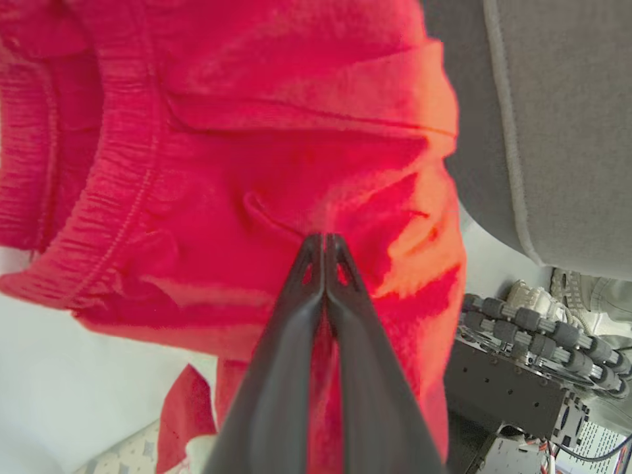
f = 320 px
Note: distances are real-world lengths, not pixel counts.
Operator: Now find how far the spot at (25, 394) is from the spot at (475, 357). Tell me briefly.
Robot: Around 36 cm.
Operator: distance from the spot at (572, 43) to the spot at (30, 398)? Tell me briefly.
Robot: Estimated: 34 cm.
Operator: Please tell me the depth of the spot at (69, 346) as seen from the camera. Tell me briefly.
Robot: 15 cm from the camera.
